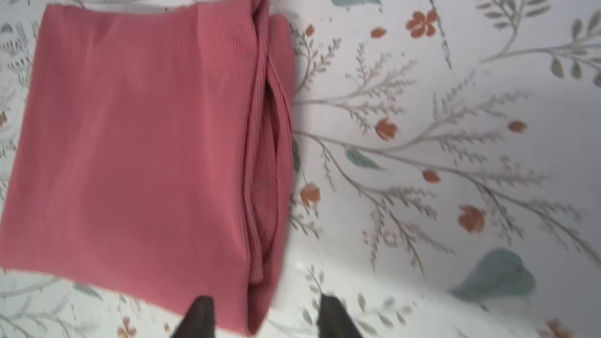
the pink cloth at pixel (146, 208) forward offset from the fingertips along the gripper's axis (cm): 7.9
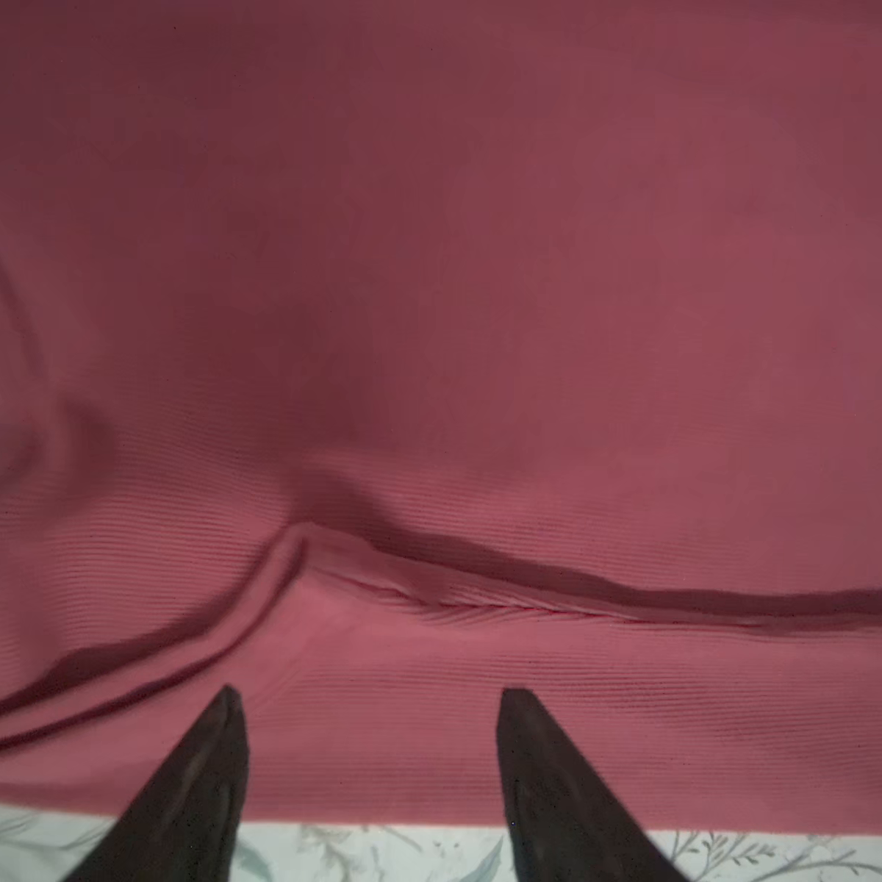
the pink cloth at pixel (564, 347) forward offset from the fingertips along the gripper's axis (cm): 7.9
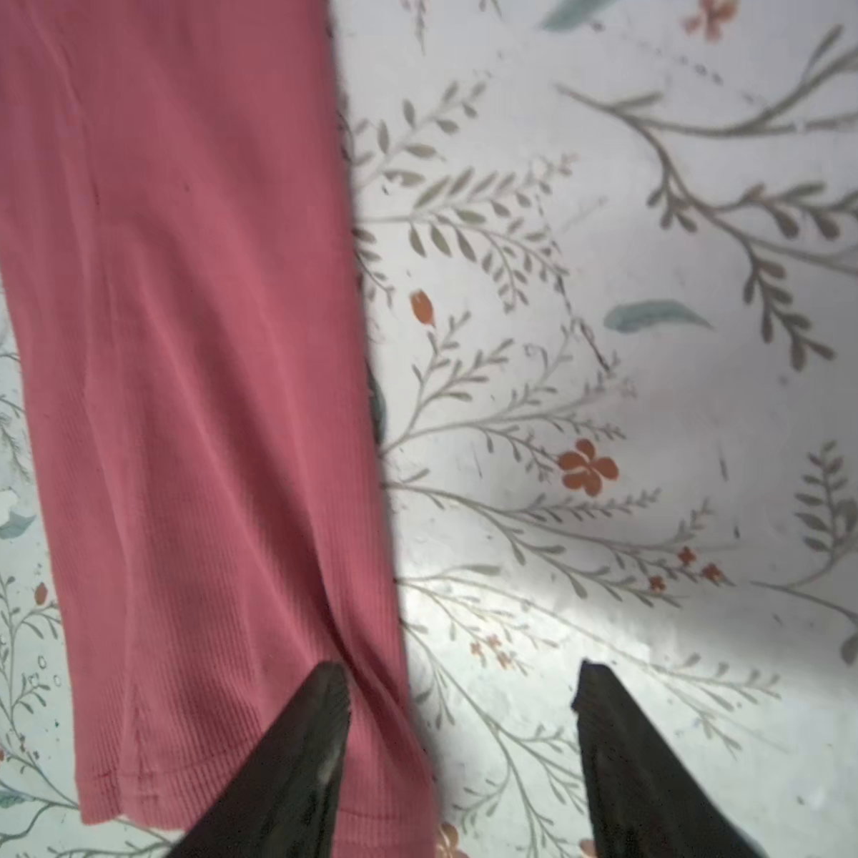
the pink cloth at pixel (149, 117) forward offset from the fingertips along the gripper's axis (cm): 11.9
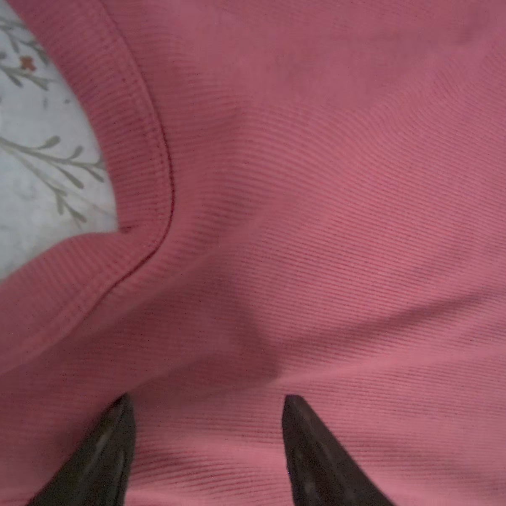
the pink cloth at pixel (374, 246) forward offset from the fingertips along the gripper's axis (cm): 2.4
